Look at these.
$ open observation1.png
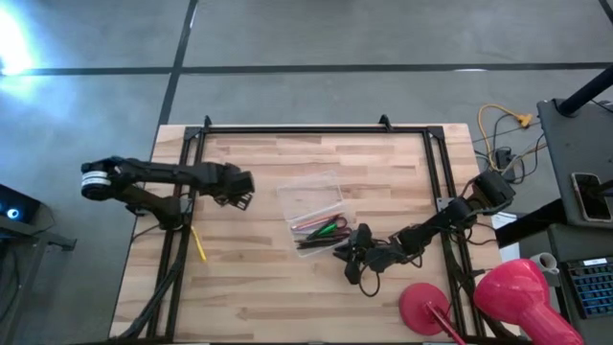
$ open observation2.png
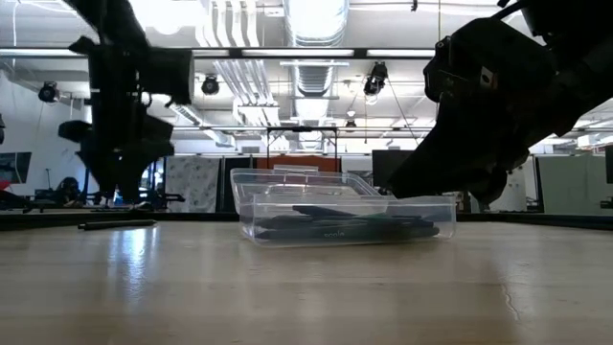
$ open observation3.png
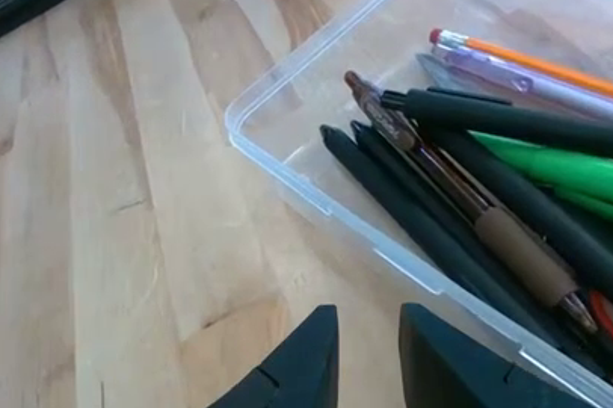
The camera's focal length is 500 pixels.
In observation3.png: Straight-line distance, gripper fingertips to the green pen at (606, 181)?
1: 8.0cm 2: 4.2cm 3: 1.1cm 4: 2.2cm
1
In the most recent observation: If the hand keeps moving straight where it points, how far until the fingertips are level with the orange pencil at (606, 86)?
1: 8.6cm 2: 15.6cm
1
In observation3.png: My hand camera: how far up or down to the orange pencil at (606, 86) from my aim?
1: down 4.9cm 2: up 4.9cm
2
